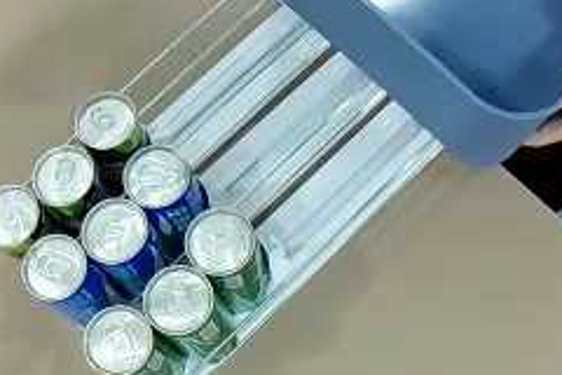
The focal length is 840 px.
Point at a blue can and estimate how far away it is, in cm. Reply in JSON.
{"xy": [59, 275], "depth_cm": 61.7}
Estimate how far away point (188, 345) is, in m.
0.638
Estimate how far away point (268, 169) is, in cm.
77.1
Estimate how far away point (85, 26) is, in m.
0.845
